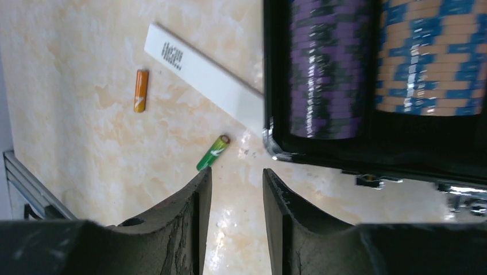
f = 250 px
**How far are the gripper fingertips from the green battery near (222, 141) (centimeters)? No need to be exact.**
roughly 6 centimeters

